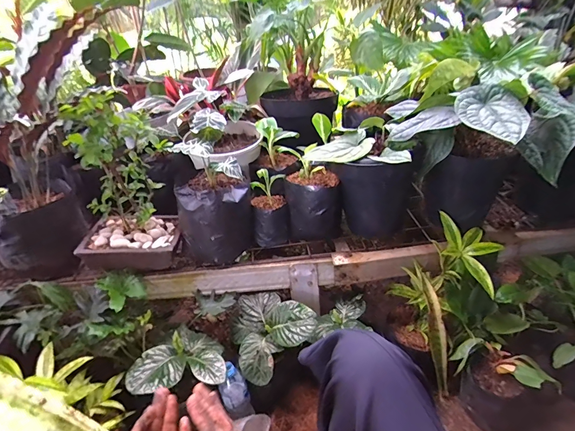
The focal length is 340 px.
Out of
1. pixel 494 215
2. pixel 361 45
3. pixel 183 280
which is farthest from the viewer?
pixel 494 215

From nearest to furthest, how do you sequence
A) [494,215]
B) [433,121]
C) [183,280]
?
[433,121] → [183,280] → [494,215]

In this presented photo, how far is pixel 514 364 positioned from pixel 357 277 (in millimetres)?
412

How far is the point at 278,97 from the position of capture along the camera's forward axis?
129.1 centimetres

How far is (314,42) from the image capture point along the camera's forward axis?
3.842 ft

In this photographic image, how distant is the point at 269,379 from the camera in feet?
2.66

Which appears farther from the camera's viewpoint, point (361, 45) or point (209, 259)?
point (361, 45)

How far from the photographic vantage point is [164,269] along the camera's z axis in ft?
2.88

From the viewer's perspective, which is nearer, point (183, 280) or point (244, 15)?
point (183, 280)

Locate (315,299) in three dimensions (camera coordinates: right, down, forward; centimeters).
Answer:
(7.6, 22.8, 92.9)

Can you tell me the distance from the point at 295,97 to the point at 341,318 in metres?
0.78

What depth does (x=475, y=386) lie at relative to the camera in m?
0.82

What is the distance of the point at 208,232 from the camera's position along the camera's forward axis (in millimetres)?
836

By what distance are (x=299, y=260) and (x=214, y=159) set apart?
34.2cm

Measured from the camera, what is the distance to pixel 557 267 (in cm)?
99.9

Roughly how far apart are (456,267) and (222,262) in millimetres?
602

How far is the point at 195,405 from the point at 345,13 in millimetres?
1833

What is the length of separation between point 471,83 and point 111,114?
849 mm

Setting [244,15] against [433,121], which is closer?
[433,121]

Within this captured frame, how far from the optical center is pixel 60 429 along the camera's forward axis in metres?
0.31

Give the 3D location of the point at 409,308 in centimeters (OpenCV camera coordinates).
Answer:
(36.2, 27.7, 102.1)

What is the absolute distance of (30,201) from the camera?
0.84 meters

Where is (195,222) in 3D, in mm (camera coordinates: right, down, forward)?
(-224, 18, 836)
